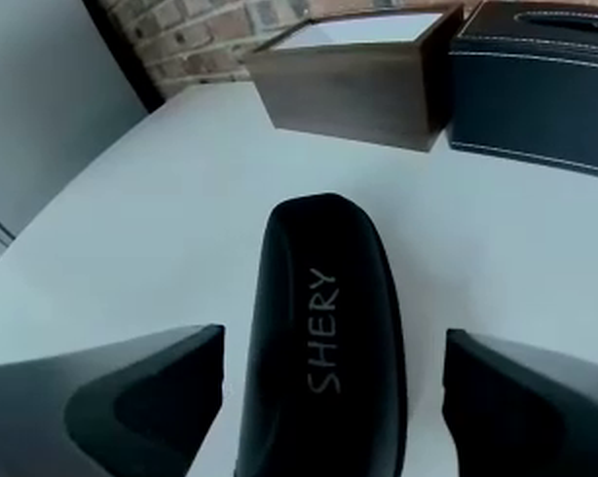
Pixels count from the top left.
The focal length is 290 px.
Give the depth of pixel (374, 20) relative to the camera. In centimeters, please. Approximately 26.2 cm.
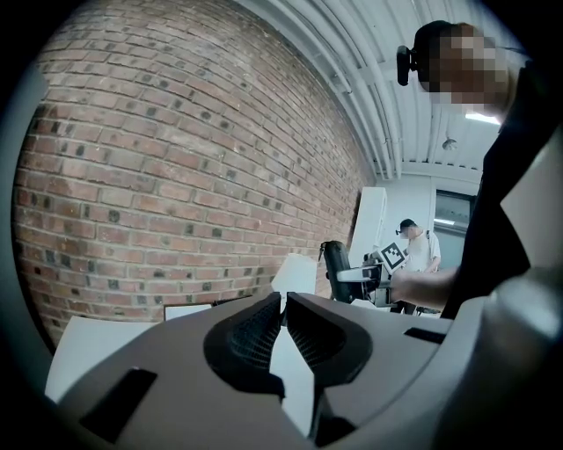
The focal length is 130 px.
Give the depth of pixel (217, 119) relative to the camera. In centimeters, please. Approximately 40.6 cm.
